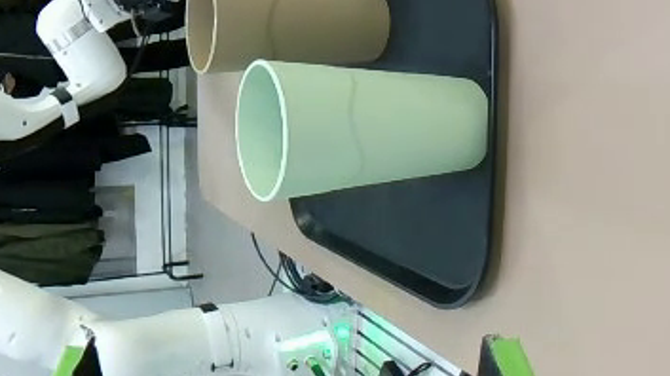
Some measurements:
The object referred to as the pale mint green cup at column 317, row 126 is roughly 17 cm long.
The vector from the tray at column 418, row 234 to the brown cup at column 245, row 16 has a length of 22 cm.
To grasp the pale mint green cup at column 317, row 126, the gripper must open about 7 cm.
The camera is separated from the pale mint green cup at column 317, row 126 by 39 cm.
